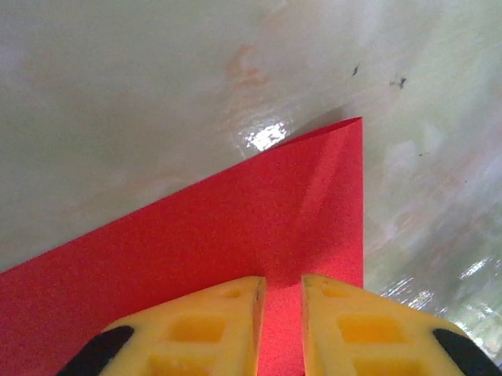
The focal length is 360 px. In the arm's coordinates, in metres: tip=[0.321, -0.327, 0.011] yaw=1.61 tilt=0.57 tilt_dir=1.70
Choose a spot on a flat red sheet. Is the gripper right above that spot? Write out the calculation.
Flat red sheet: pixel (212, 220)
Spot straight below the gripper: (280, 268)
Gap right in the picture ≈ -0.018 m
Gap up in the picture ≈ 0.024 m
Picture right, in the arm's axes = (cos(yaw), sin(yaw)) = (cos(1.61), sin(1.61)) = (-0.039, 0.999)
Picture up, in the arm's axes = (-sin(yaw), cos(yaw)) = (-0.999, -0.039)
Move = gap right * picture right + gap up * picture up = -0.018 * (-0.039, 0.999) + 0.024 * (-0.999, -0.039) = (-0.023, -0.019) m
Target = tip + move = (0.321, -0.327) + (-0.023, -0.019) = (0.298, -0.346) m
Distance to move = sqrt((-0.023)^2 + (-0.019)^2) = 0.030 m
Lined up (within 0.02 m)? 0.030 >= 0.02, so no
